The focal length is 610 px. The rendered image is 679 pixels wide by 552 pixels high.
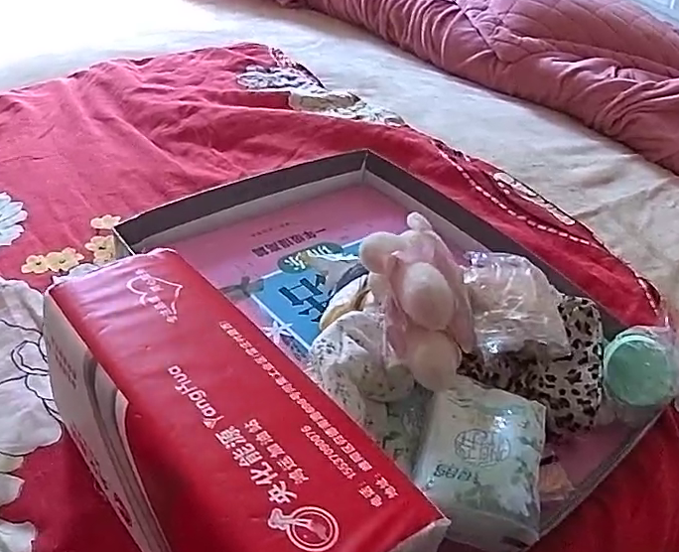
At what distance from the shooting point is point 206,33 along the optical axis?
88.3cm

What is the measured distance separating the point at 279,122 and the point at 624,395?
0.39m

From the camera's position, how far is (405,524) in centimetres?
18.0

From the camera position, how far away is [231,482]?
0.594 feet

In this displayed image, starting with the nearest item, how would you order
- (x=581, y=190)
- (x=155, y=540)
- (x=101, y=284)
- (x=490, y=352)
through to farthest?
(x=155, y=540)
(x=101, y=284)
(x=490, y=352)
(x=581, y=190)

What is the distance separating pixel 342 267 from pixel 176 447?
18.8cm

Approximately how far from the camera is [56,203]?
1.509 feet

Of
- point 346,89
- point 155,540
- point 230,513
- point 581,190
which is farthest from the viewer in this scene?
point 346,89

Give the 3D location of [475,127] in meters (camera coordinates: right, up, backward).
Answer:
(0.156, 0.178, -0.687)

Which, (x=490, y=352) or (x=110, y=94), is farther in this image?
(x=110, y=94)

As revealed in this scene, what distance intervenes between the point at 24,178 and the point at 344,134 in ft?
0.95

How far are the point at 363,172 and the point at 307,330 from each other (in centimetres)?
19.6

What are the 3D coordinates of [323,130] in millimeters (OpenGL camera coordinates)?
(-13, 139, -565)

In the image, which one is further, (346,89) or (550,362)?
(346,89)

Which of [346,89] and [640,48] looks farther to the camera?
[640,48]

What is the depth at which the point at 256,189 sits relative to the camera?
452 millimetres

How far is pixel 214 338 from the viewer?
0.23 m

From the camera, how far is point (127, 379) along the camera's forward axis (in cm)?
20.9

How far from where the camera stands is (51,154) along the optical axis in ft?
1.74

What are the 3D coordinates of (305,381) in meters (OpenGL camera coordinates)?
(-0.013, -0.040, -0.227)

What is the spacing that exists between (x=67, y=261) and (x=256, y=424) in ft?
0.85

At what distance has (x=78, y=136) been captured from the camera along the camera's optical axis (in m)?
0.56

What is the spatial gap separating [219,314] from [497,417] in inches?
5.21
